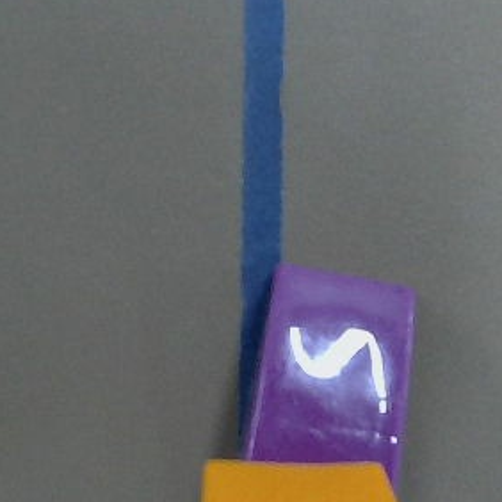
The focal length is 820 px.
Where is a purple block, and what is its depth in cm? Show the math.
Position in the image: (331, 385)
Endpoints: (261, 361), (409, 383)
Apparent size = √((409 − 261)² + (383 − 361)²) = 150 px
True size ≈ 3.1 cm
Depth = focal length × true size / apparent size = 820 × 3.1 / 150 = 16.9 cm
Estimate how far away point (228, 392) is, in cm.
20.0
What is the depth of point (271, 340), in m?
0.173
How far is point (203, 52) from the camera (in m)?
0.201
